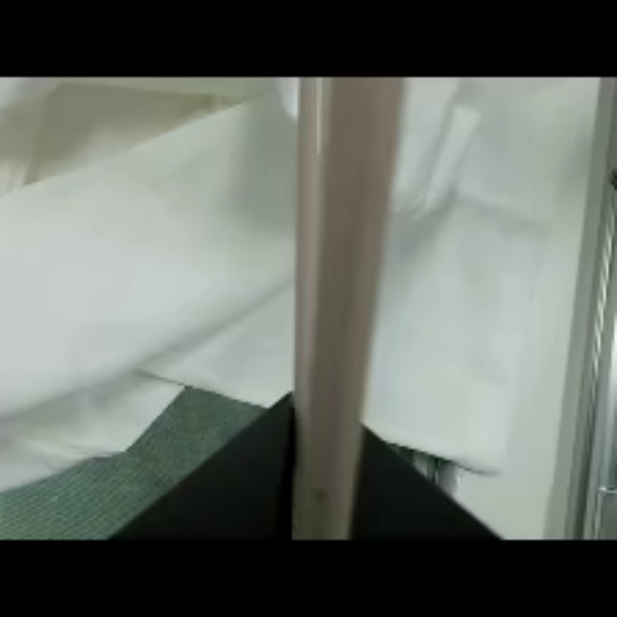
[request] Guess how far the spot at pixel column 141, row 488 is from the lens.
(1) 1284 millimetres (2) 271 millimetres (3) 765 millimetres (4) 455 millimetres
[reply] 2
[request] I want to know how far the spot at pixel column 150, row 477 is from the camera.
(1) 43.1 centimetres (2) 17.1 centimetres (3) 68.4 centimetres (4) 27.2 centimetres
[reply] 4
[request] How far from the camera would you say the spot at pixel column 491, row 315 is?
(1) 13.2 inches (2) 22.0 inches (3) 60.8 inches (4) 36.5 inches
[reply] 1
